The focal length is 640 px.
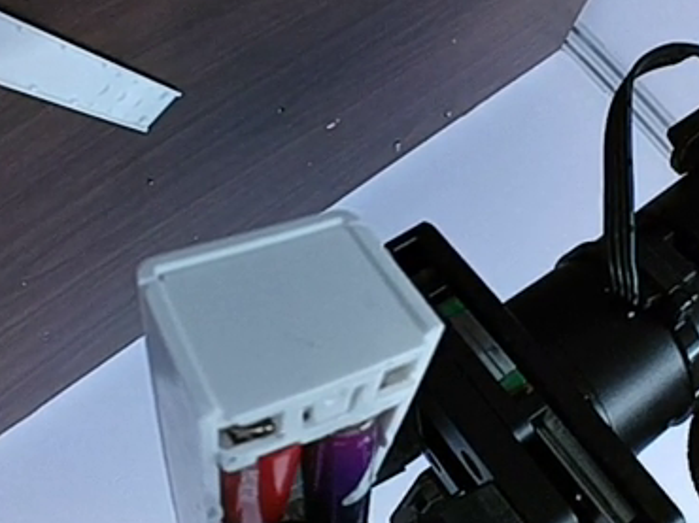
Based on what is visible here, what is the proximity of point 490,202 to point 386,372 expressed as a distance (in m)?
0.648

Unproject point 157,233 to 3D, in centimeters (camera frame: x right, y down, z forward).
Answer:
(-13.7, -1.9, 44.4)

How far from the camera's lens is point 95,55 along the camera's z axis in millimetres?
254

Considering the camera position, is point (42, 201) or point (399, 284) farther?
point (42, 201)

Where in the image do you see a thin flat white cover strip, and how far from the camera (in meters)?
(44,63), 0.235 meters

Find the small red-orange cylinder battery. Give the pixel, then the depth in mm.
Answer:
(261, 484), 74 mm

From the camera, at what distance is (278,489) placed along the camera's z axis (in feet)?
0.255

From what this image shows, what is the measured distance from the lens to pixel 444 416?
135mm

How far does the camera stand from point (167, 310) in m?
0.067

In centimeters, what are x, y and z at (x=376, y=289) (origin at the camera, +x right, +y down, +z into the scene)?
(0.3, 0.3, 7.3)

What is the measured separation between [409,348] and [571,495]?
0.084 meters

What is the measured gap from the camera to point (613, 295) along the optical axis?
150 millimetres

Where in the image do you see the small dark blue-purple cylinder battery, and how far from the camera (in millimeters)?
[342, 484], 82 millimeters

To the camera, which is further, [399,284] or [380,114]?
[380,114]

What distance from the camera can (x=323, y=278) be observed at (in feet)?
0.240

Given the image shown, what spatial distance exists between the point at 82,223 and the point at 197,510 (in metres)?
0.319

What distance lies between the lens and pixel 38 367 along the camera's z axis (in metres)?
0.496

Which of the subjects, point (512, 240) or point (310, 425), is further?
point (512, 240)

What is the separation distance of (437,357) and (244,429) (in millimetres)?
83

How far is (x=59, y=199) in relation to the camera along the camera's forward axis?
326 millimetres
